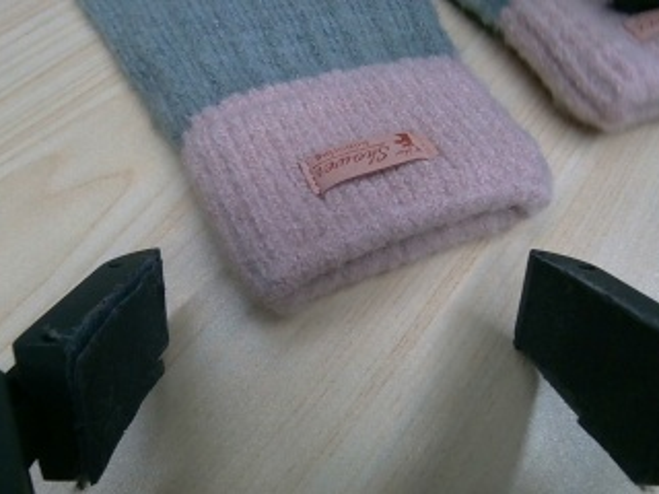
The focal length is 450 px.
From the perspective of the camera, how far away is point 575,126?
0.454ft

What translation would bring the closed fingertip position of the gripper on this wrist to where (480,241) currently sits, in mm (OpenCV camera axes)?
(36, -9, 4)

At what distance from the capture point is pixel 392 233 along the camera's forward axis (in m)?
0.101

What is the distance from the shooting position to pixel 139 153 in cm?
12.5

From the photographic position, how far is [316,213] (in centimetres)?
10.0

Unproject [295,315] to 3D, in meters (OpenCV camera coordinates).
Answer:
(-0.008, 0.016, 0.106)

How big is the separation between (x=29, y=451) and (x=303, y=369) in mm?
55

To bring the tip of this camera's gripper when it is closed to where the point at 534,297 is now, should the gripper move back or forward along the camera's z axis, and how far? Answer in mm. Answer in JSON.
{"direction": "back", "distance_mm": 27}

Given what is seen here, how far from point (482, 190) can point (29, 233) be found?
0.373ft

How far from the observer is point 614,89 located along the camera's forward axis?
0.417ft

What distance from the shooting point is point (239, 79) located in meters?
0.124

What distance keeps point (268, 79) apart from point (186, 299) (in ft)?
0.212

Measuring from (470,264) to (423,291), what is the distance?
0.048 feet

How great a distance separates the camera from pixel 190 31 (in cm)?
13.5

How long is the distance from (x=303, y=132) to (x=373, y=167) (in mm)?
21

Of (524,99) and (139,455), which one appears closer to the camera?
(139,455)

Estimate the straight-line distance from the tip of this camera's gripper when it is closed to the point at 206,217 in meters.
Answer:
0.039

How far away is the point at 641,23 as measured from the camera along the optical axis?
13.7cm

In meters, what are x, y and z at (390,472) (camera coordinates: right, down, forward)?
(0.012, 0.046, 0.092)

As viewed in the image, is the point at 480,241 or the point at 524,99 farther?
the point at 524,99

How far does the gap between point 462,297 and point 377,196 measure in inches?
1.29

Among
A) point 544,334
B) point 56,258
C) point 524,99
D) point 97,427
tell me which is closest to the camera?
point 97,427

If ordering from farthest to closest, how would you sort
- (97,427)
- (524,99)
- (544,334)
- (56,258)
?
1. (524,99)
2. (56,258)
3. (544,334)
4. (97,427)

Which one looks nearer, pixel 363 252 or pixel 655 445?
pixel 655 445

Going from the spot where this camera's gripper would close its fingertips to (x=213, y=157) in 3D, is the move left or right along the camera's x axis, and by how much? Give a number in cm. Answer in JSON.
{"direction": "left", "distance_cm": 3.1}

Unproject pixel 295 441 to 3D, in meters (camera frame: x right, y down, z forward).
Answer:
(-0.007, 0.041, 0.093)

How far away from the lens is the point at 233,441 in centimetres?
9.2
